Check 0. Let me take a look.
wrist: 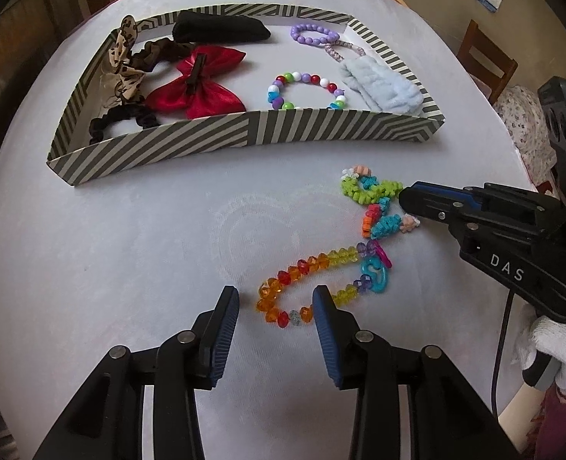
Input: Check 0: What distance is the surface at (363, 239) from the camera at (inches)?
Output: 5.9 inches
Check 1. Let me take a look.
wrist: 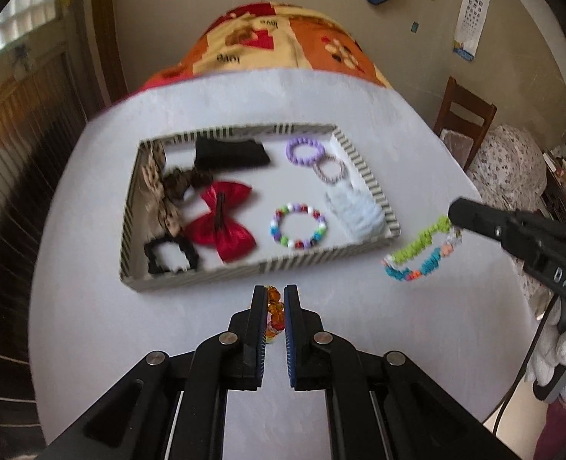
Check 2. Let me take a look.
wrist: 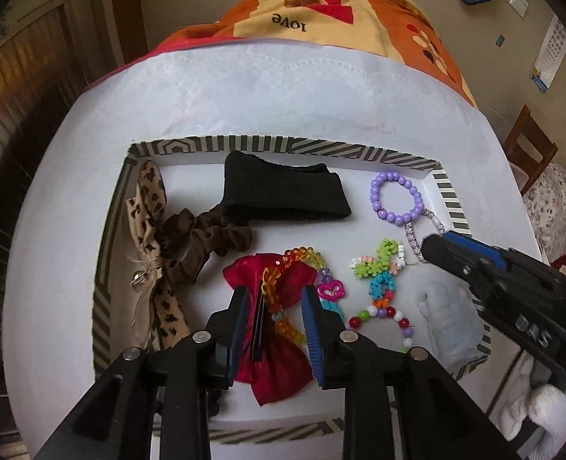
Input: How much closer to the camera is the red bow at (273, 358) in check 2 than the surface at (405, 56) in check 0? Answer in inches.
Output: 5.1 inches
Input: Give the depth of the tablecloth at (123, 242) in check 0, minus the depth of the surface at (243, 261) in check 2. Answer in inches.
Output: -1.7 inches
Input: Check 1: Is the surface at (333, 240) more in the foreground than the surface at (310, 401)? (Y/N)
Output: N
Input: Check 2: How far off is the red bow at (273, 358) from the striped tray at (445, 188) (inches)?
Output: 9.7 inches
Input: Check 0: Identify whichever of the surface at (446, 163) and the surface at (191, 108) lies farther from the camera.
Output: the surface at (446, 163)
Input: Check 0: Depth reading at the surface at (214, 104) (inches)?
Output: 5.9 inches
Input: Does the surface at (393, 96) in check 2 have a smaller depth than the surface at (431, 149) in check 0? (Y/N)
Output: N
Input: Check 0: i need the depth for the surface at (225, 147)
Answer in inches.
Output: 5.9 inches
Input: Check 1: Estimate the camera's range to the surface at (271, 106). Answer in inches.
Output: 15.4 inches
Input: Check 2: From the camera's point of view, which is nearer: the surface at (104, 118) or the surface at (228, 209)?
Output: the surface at (228, 209)
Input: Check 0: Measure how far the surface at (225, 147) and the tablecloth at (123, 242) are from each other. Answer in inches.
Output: 3.7 inches
